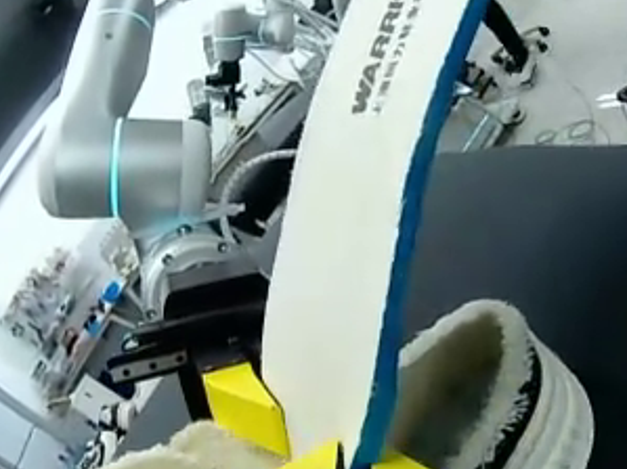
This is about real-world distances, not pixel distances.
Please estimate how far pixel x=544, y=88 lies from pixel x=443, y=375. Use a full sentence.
The estimated distance from pixel x=443, y=375 to pixel x=544, y=88 is 220.6 cm.
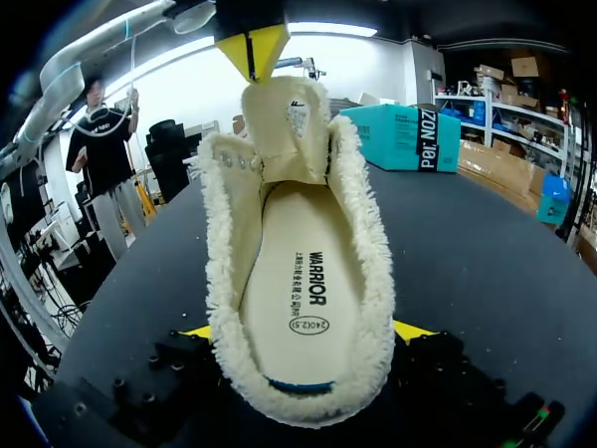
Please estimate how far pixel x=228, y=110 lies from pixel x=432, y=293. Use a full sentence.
The estimated distance from pixel x=432, y=293 to pixel x=228, y=110 is 339.7 cm.
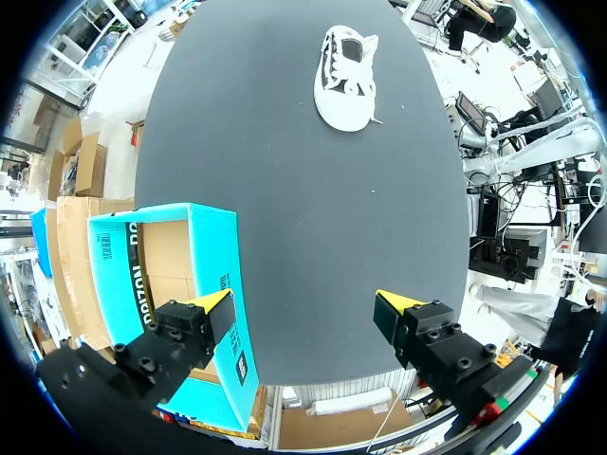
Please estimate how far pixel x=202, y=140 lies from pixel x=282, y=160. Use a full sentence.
The estimated distance from pixel x=282, y=160 to pixel x=202, y=140 is 15.7 cm.
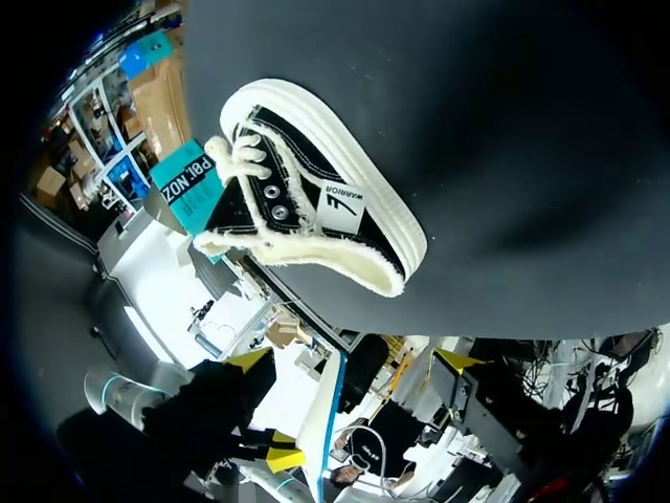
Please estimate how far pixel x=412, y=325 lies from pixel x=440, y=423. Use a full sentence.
The estimated distance from pixel x=440, y=423 to pixel x=412, y=325 is 334.7 cm.
